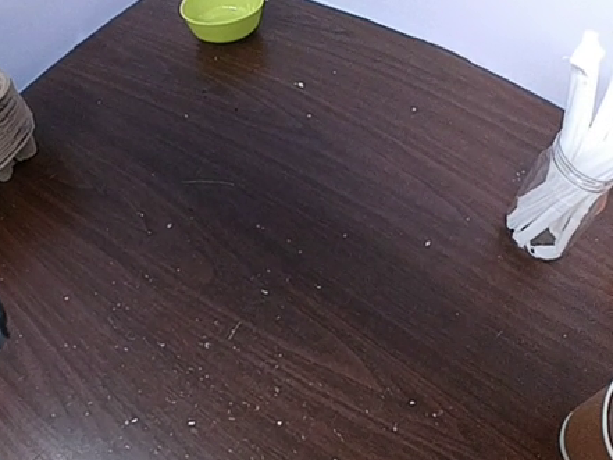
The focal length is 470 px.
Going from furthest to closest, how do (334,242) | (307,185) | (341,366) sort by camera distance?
(307,185) → (334,242) → (341,366)

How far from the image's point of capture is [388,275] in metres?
0.42

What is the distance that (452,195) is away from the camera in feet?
1.54

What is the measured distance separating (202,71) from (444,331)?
1.406 feet

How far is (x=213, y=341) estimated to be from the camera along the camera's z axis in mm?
393

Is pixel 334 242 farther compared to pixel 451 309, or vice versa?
pixel 334 242

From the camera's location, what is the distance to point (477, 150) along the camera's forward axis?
1.639 feet

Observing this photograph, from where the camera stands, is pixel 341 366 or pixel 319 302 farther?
pixel 319 302

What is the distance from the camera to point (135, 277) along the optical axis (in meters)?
0.43

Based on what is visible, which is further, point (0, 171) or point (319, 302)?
point (0, 171)

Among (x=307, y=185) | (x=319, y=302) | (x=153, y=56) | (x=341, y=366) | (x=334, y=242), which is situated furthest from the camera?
(x=153, y=56)

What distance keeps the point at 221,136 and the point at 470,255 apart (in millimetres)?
293

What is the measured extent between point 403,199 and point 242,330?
204mm

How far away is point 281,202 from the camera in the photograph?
1.531ft

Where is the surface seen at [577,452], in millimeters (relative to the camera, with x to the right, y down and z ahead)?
(219, 170, 303)

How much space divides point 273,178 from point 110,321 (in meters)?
0.21

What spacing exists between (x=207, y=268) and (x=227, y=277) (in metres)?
0.02

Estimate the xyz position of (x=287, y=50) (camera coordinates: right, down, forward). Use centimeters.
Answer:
(-2.3, -23.7, 59.3)

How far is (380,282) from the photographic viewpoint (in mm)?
419

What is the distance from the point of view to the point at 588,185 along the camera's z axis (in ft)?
1.08

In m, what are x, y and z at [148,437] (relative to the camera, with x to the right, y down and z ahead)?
(-0.129, 0.171, 0.348)

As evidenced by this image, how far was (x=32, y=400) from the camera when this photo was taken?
36.0 cm

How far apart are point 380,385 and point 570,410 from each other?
0.18 metres
